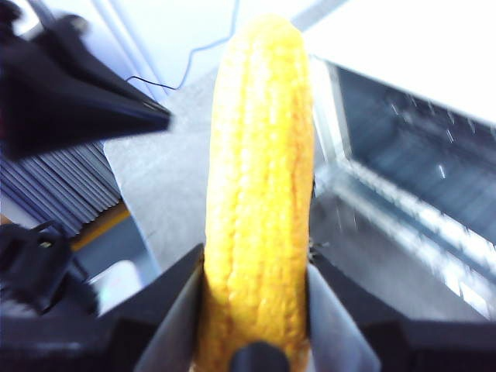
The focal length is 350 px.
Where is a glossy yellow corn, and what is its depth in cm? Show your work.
Location: (260, 194)
Edges: (252, 341), (276, 15)
Size in pixels = √((276 - 252)² + (341 - 15)²) = 327 px
Physical size ≈ 10.0 cm
Distance from the camera = focal length · physical size / size in pixels = 350 · 10.0 / 327 = 10.7 cm
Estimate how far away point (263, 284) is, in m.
0.098
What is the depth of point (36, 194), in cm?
143.2
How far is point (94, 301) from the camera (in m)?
0.453
